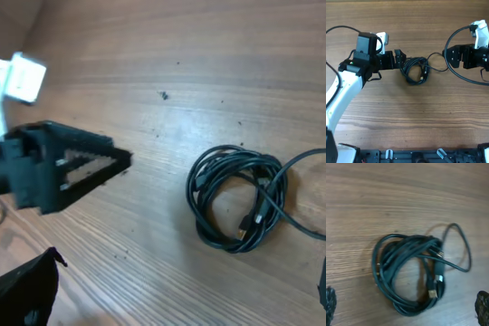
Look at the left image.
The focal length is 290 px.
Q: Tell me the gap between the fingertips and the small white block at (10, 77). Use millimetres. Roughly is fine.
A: 245 mm
